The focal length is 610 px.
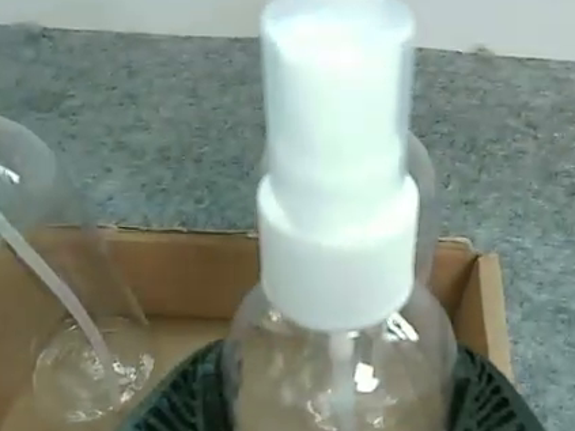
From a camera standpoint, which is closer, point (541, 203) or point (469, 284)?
point (469, 284)

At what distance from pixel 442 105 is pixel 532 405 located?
0.143 meters

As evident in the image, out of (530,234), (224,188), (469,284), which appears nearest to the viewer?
(469,284)

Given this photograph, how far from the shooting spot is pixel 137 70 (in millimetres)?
315

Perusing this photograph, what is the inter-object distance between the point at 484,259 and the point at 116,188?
15.8cm

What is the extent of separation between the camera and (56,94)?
308 mm

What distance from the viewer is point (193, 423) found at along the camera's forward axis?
0.096 metres

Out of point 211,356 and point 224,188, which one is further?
point 224,188

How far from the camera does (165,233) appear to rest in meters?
0.191

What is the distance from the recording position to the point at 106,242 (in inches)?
7.68

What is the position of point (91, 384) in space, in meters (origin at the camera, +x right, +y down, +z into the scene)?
(-0.062, 0.054, 0.203)

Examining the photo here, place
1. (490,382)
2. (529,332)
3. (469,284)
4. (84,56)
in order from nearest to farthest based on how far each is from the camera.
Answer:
1. (490,382)
2. (469,284)
3. (529,332)
4. (84,56)

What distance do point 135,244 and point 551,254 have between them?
0.470 feet

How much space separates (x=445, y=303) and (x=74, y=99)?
8.16 inches

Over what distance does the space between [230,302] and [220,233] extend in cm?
2.8

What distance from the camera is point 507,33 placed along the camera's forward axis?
0.936 feet

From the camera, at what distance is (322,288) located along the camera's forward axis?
0.084 m

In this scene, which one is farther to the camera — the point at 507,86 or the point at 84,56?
the point at 84,56

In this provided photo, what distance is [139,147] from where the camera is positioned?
278mm

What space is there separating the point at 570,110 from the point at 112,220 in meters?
0.199

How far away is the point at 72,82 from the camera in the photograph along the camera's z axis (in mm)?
314

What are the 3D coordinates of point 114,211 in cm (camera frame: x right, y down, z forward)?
(-6.8, -0.1, 25.4)

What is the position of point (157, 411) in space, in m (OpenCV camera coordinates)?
(-0.020, 0.031, 0.097)
